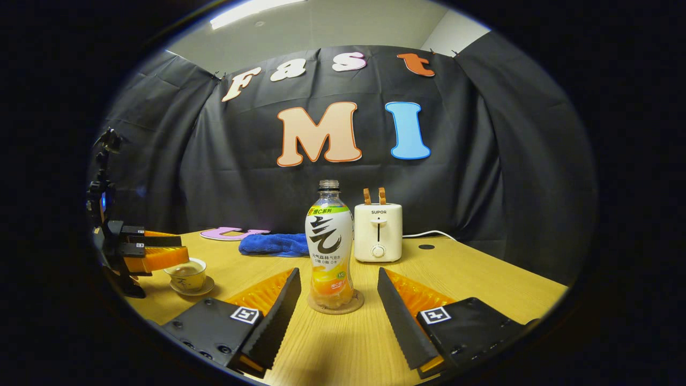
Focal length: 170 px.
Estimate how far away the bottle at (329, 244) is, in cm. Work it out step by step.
Real span ≈ 5.6 cm
Endpoints: (307, 244), (351, 244)
Span in pixels = 351 − 307 = 44 px
Depth = focal length × real span / span in pixels = 170 × 5.6 / 44 = 21.6 cm
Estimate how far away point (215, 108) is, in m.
0.887
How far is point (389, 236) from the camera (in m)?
0.417
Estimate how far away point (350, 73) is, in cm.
71.0
